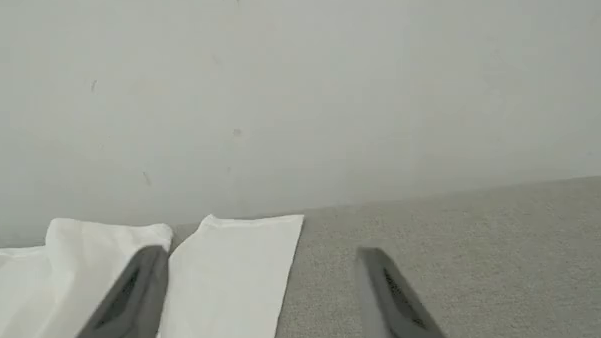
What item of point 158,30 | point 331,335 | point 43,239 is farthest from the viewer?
point 43,239

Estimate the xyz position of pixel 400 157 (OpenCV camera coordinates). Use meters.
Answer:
(0.124, -0.013, 0.630)

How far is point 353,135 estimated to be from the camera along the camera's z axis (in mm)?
612

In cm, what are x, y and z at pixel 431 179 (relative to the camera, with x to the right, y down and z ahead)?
(16.7, 1.5, 64.6)

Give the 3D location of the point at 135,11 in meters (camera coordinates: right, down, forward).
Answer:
(-0.177, -0.168, 0.525)

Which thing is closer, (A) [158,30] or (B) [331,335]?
(B) [331,335]

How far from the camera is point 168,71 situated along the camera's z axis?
0.56 metres

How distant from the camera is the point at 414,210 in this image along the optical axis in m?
0.47

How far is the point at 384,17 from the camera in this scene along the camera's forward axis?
0.55 m

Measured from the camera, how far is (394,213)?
0.47 m

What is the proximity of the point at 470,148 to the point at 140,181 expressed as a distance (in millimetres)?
419

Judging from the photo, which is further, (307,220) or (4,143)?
(4,143)

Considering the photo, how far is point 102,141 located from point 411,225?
1.265 feet

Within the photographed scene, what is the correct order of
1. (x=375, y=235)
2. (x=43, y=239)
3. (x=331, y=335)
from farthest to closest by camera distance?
(x=43, y=239)
(x=375, y=235)
(x=331, y=335)

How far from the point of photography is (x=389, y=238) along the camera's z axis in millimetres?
429

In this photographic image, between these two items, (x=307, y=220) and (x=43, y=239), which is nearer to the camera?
(x=307, y=220)

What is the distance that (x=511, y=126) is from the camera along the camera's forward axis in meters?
0.62

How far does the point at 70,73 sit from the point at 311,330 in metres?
0.41

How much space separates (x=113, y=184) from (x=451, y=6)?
45.4 centimetres

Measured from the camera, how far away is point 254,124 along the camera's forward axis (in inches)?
23.57

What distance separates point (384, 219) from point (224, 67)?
0.25 metres

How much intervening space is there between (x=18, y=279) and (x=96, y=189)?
225 mm

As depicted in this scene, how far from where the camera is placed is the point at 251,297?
0.36m
